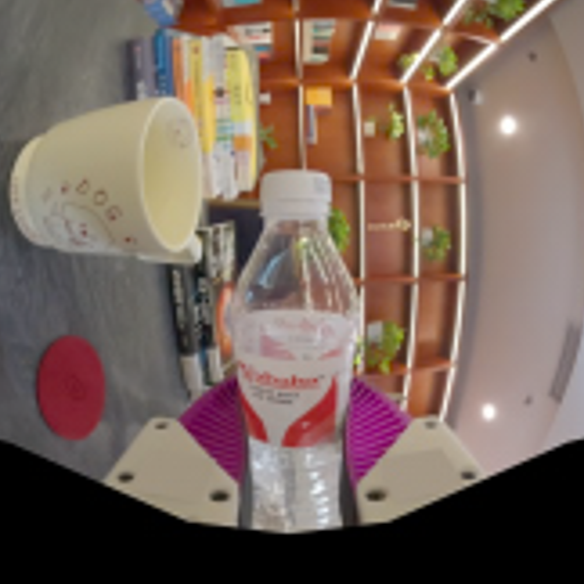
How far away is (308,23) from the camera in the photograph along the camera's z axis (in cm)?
139.2

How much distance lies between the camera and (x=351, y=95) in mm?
2200

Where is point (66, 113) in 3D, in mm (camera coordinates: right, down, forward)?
(-177, -130, 166)

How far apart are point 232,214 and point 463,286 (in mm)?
2128

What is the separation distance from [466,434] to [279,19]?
355.6 centimetres

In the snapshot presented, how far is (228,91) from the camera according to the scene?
1.087ft

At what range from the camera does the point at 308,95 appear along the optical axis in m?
2.11

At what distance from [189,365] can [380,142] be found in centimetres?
241.8

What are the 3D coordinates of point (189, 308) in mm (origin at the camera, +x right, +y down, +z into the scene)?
(-136, 24, 405)

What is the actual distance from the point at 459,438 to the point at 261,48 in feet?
12.51

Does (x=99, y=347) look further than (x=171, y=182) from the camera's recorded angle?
Yes

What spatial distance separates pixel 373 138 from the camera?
7.444 feet

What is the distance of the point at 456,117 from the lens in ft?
6.69

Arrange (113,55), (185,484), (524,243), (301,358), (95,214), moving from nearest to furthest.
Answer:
(185,484)
(301,358)
(95,214)
(113,55)
(524,243)

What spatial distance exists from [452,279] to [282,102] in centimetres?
204.7

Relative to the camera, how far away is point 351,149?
91.36 inches

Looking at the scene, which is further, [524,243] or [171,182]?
[524,243]

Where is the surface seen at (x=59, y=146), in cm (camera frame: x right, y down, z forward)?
(-12.5, -7.2, 11.9)

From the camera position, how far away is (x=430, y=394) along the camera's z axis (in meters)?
2.81

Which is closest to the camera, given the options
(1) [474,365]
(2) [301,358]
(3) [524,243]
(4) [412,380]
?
(2) [301,358]

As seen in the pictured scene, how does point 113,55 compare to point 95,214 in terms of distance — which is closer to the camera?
point 95,214

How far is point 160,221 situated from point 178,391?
1.027ft

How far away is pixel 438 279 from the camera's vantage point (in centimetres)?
238.9
